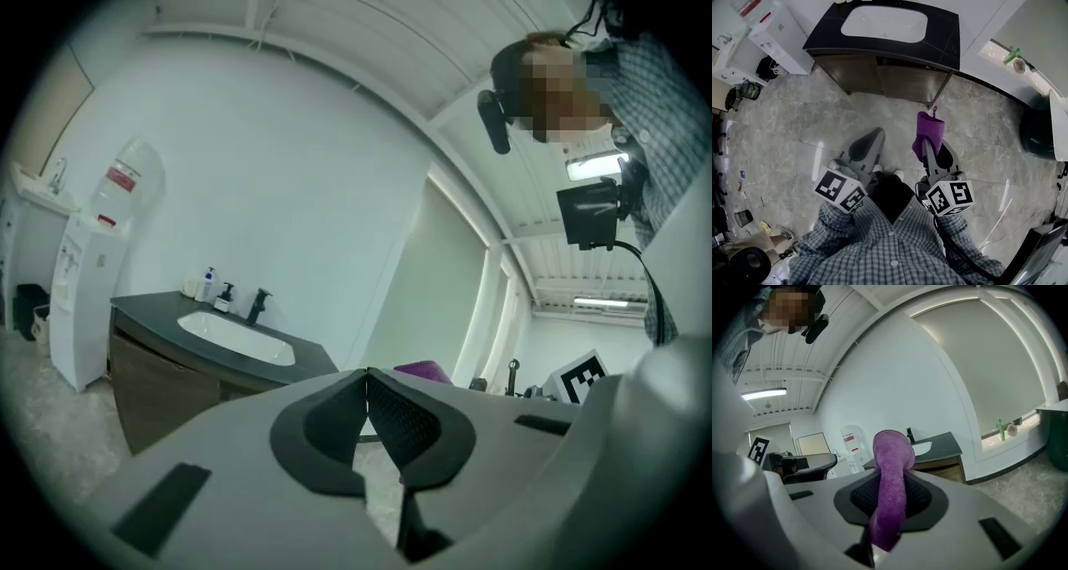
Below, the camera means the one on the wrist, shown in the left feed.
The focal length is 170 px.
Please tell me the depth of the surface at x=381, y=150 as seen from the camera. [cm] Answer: 114.5 cm from the camera.
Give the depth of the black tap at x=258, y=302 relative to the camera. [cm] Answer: The camera is 72.9 cm from the black tap at x=258, y=302.
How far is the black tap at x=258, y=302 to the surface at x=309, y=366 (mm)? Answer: approx 388 mm
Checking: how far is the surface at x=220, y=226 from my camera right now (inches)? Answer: Close to 27.9 in.
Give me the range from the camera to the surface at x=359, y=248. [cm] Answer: Approximately 109.2 cm.
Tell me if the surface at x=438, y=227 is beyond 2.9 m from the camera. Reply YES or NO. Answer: NO
